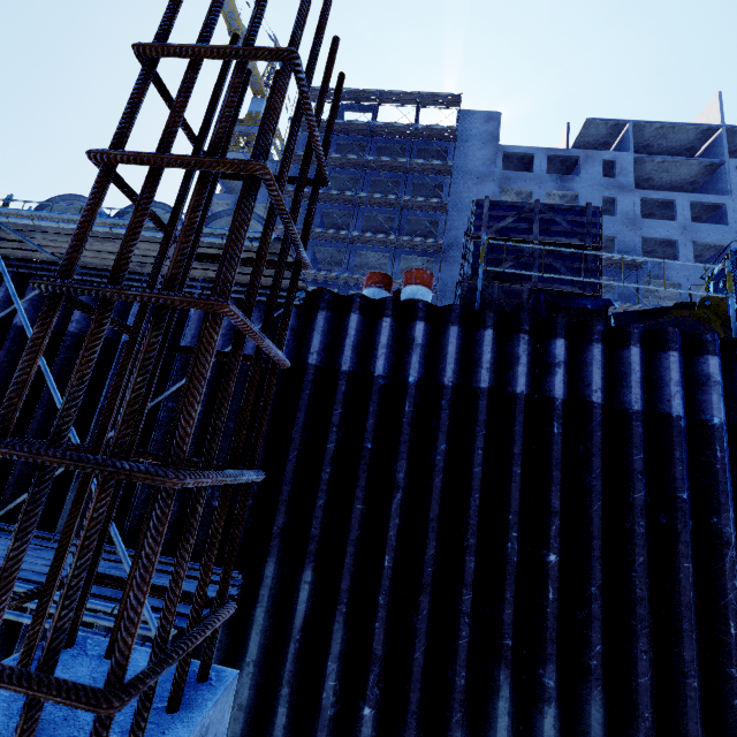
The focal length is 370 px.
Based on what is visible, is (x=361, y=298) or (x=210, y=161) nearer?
(x=210, y=161)

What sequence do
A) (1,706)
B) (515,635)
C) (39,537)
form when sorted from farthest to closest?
(39,537) > (515,635) > (1,706)

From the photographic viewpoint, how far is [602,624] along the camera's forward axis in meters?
4.35

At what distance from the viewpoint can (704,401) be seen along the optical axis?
495cm

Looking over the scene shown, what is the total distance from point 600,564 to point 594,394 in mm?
2124

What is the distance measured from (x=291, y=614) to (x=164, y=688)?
14.0ft

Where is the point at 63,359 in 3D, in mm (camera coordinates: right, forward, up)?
(-4791, 5797, 136)

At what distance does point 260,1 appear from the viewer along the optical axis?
3.84 ft

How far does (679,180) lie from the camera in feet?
116

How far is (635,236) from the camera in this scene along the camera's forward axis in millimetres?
31453

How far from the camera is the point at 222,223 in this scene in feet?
23.3

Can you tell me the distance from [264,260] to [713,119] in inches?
2081

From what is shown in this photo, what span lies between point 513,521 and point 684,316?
25.1 feet

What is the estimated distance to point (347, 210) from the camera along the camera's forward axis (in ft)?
113

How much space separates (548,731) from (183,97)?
6.25 m

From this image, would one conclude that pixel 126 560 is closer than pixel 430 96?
Yes

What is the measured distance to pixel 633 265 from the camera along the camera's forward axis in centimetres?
2994

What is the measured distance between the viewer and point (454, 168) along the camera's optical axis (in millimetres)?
34656

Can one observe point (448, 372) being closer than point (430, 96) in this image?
Yes

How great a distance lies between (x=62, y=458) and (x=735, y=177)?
159 feet

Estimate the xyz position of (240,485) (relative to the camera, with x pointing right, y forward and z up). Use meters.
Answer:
(-1.81, 5.19, -1.65)

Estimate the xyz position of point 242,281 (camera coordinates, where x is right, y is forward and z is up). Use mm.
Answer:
(-1915, 5598, 1321)

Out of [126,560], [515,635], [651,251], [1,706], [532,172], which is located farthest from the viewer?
[532,172]
